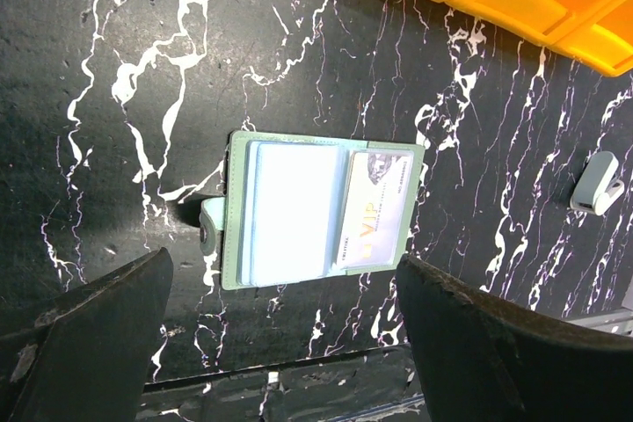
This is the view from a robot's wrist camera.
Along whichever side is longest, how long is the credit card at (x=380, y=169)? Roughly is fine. around 4 inches
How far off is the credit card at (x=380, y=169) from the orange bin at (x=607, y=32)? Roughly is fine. around 8 inches
